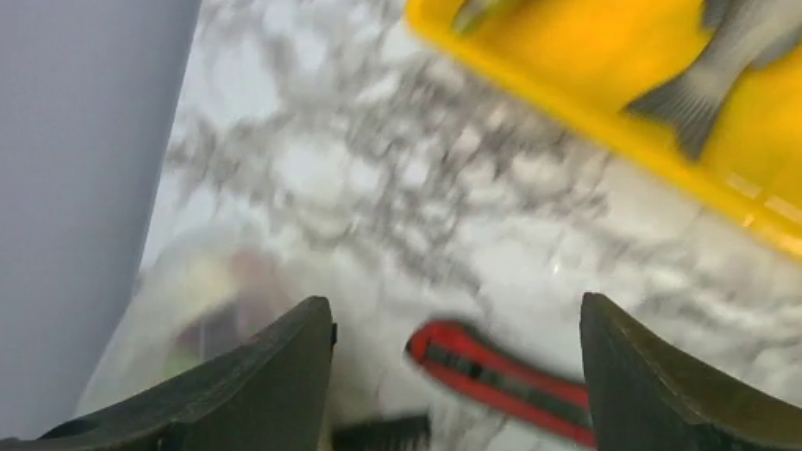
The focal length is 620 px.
the red-and-black knife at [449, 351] horizontal offset from tool tip: 1.0 centimeters to the left
end effector advance needed to reach the red-and-black knife: 9.4 centimeters
